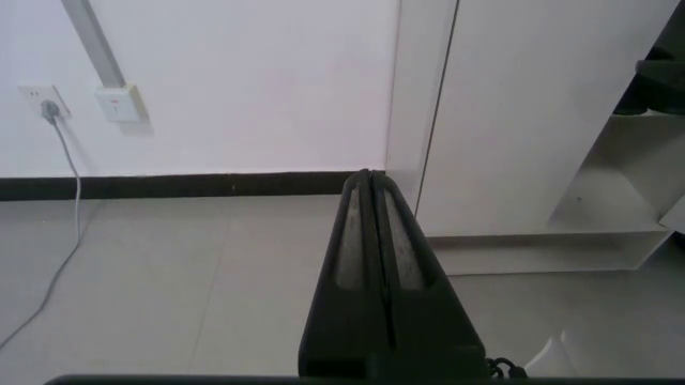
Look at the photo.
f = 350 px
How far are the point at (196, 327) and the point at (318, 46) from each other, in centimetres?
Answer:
49.8
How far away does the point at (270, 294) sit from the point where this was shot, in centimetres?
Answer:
60.3
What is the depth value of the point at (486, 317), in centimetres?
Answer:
58.0
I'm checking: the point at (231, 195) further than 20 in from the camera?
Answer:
yes
